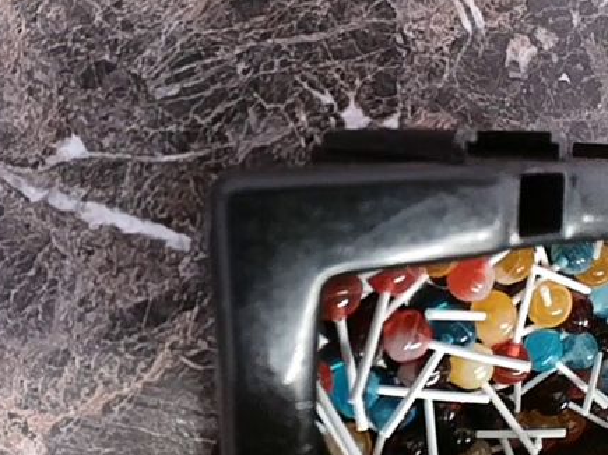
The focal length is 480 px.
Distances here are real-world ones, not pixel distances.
**Quick check: how far is point (523, 18) from point (201, 172)? No need to be exact.**
5in

**is point (260, 64) further away than 10in from cam**
no

**What distance is point (523, 18) from the camera at? No need to be exact.**
6in

